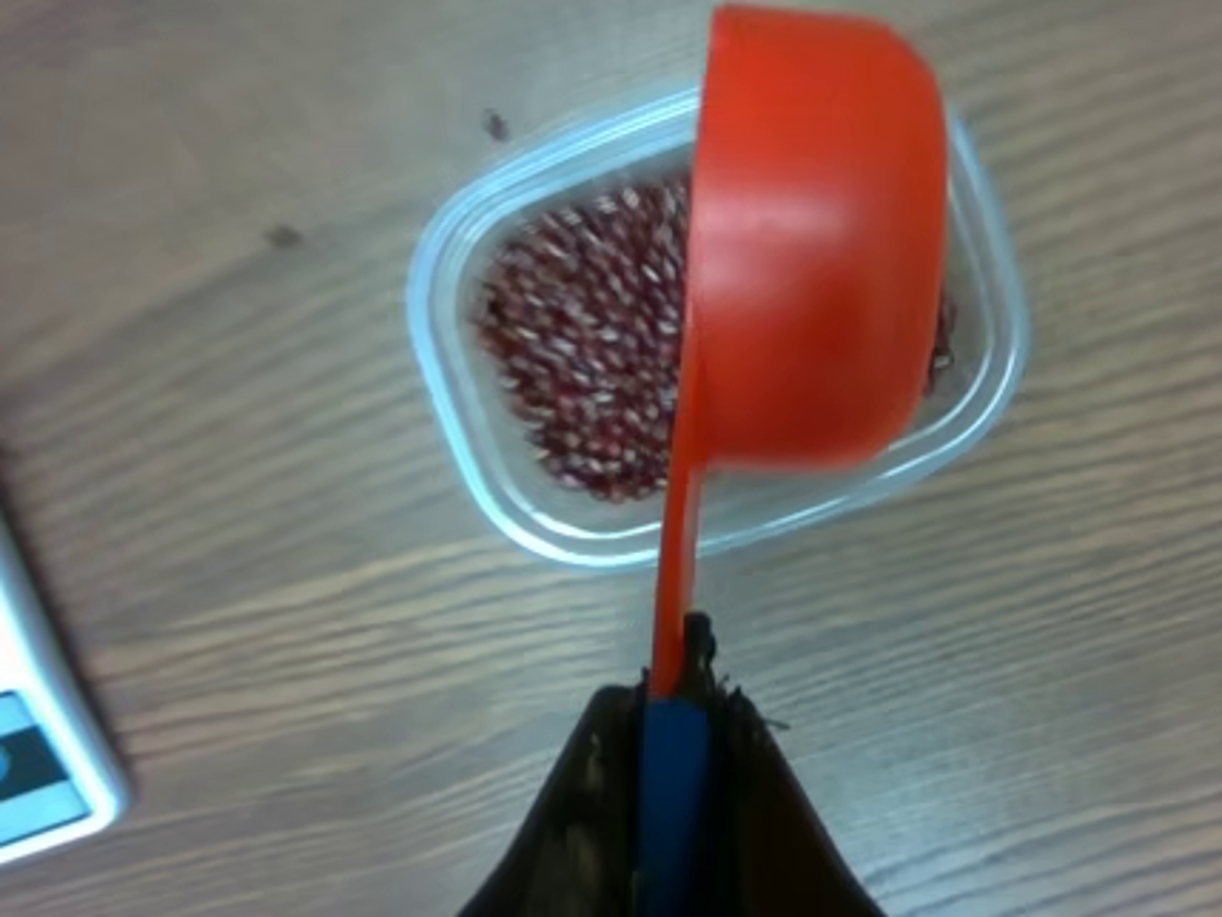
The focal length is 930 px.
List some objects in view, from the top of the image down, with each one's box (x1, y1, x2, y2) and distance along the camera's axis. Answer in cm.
1. clear plastic container: [404, 88, 1031, 567], 25.3 cm
2. red bean: [473, 171, 954, 501], 27.4 cm

